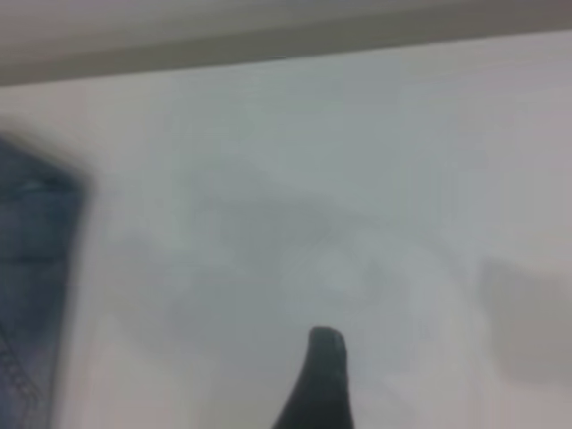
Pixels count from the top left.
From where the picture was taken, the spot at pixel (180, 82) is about 45 cm away.
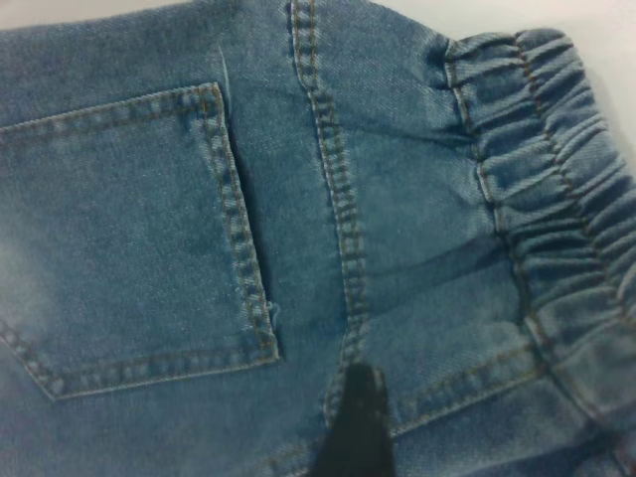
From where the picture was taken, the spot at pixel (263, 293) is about 31 cm away.
